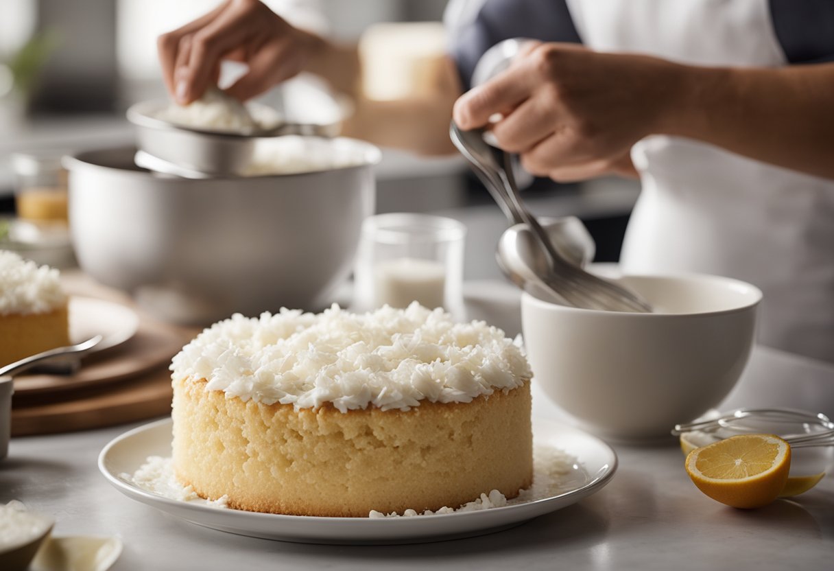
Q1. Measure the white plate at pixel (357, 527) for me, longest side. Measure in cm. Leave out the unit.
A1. 25.4

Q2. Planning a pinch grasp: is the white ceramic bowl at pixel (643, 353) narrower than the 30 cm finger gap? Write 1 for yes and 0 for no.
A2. 1

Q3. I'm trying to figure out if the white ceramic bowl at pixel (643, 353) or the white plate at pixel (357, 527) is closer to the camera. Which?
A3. white plate

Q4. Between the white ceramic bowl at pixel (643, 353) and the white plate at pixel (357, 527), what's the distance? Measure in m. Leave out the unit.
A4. 0.244

